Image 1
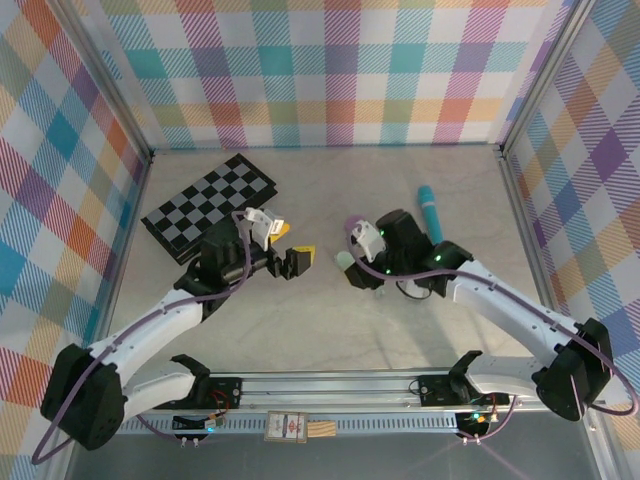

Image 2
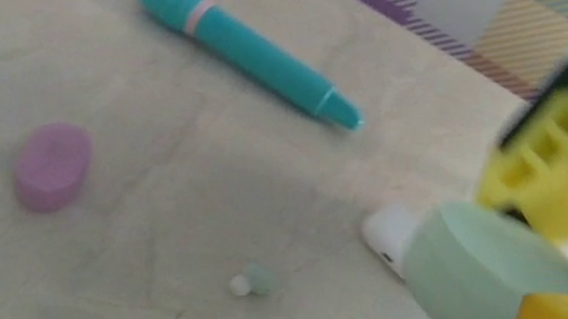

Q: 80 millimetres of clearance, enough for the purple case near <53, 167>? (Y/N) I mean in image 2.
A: Y
